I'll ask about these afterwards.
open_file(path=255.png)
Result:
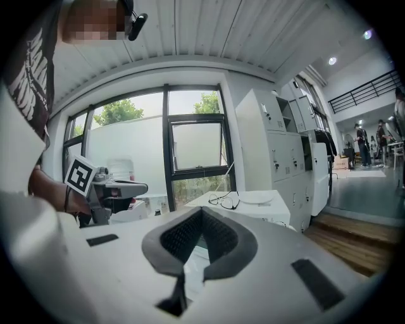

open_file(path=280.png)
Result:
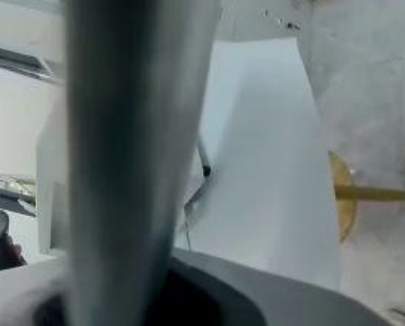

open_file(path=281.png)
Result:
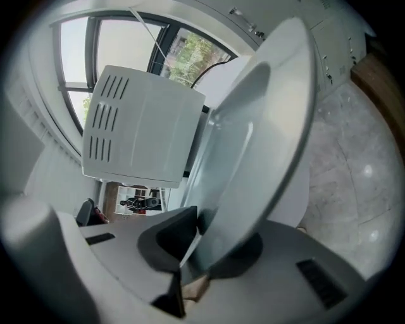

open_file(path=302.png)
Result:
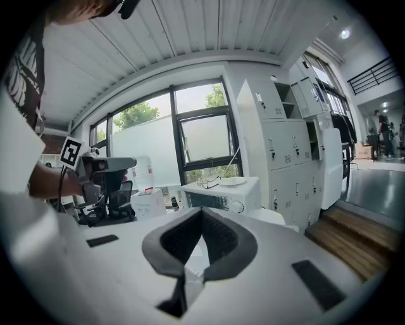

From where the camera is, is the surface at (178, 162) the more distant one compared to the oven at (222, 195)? Yes
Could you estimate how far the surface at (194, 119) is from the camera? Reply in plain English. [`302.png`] Its depth is about 4.9 ft.
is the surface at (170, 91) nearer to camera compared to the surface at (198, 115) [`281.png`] Yes
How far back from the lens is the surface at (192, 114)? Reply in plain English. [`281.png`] About 0.7 ft from the camera.
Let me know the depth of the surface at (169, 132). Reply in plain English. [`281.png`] Somewhere near 0.6 ft.
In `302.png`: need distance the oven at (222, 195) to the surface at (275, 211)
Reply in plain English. It's about 2.4 ft.
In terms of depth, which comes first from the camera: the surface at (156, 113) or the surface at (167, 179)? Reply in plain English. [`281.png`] I'd say the surface at (156, 113).
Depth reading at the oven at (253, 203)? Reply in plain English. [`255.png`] 1.0 ft, roughly.
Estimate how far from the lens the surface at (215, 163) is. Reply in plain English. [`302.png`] 4.7 ft or so.
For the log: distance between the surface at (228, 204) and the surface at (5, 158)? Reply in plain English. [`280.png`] Looks like 5.1 ft.
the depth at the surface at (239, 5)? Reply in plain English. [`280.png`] Approximately 2.7 ft.
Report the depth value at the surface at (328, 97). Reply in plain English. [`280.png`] 3.3 ft.
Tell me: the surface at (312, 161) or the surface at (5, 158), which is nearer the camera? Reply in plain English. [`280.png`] the surface at (312, 161)
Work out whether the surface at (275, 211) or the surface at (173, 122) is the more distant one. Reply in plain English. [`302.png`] Looks like the surface at (173, 122).
